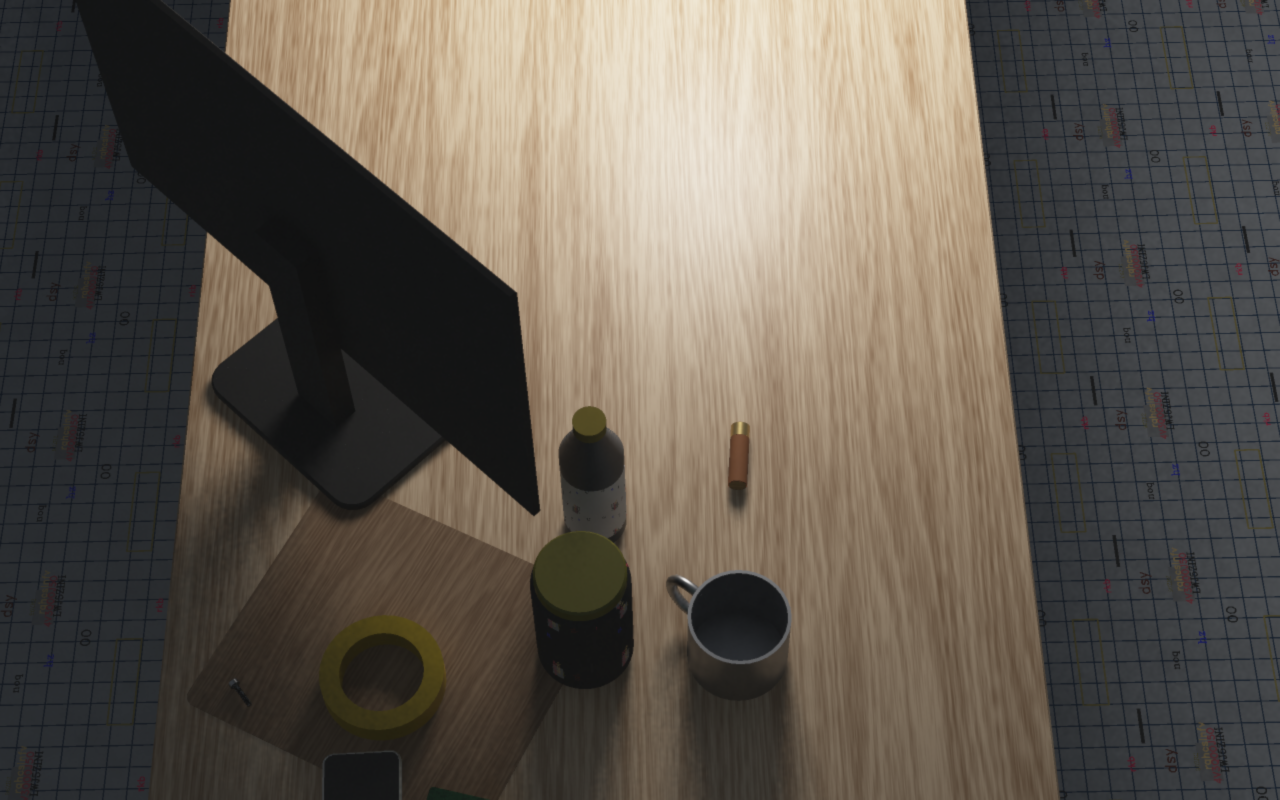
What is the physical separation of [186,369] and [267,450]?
102.4 cm

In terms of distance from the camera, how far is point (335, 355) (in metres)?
2.08

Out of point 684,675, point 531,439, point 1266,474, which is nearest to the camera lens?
point 531,439

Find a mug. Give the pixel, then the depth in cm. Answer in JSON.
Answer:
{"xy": [735, 632], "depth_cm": 206.1}

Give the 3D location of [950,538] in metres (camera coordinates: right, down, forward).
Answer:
(0.290, 0.129, 2.113)

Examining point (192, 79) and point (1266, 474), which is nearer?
point (192, 79)

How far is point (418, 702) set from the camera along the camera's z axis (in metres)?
2.01

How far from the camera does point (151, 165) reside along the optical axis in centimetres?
215.2

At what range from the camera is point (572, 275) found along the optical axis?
7.456 feet

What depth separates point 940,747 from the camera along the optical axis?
200.5 centimetres

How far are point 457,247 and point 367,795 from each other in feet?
1.76

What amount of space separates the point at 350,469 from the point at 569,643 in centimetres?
32.3

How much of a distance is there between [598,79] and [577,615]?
71.8cm

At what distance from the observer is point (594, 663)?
6.519 feet

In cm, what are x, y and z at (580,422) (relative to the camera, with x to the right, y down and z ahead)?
(-5.2, 2.0, 197.1)

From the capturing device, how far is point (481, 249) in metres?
2.29

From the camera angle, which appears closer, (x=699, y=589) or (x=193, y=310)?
(x=699, y=589)

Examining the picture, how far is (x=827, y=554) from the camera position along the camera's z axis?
6.910 ft

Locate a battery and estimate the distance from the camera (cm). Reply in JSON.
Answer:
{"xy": [739, 455], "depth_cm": 214.1}
